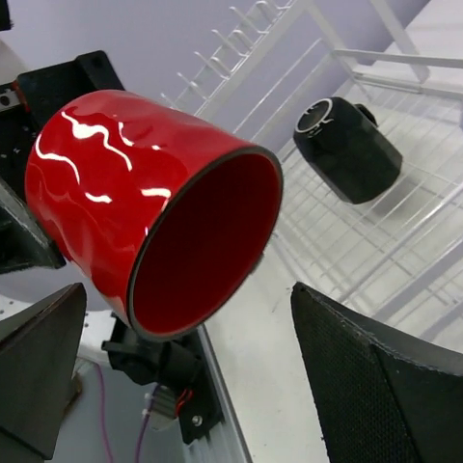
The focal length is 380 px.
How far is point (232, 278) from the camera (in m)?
0.176
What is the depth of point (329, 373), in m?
0.111
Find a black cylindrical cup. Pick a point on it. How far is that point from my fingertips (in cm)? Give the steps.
Where the fingertips would meet: pixel (186, 283), depth ≈ 14.9 cm
Black cylindrical cup: pixel (347, 150), depth ≈ 39.7 cm
Forward = object depth - fingertip depth = 39.7 - 14.9 = 24.8 cm
Right of the fingertips ≈ 16.7 cm
Down from the fingertips ≈ -10.9 cm
Straight-line distance = √(forward² + right² + down²) = √(24.8² + 16.7² + (-10.9)²) = 31.8 cm
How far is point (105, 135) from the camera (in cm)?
13.9
